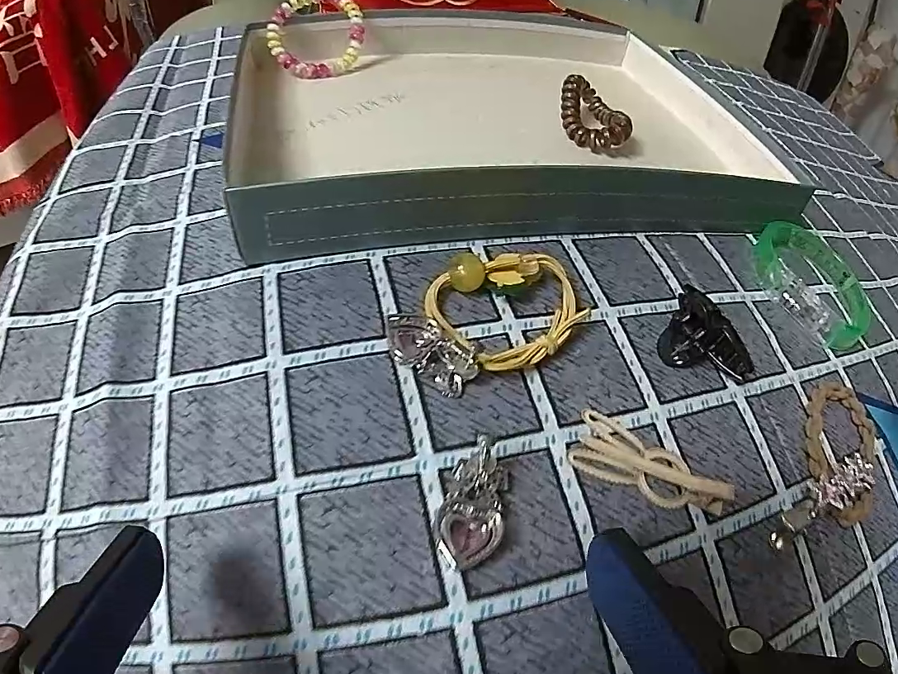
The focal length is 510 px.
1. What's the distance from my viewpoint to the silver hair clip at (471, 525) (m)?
About 0.126 metres.
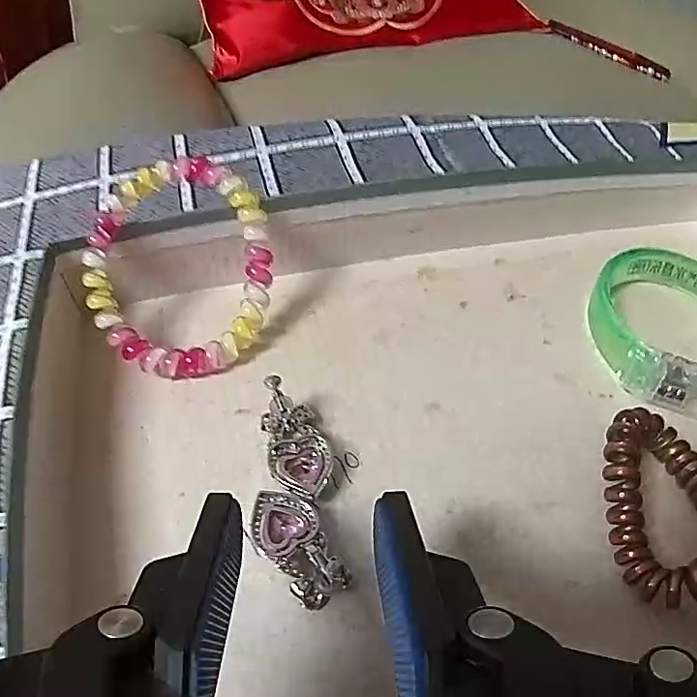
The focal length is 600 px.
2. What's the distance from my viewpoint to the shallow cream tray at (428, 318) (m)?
About 0.203 metres.
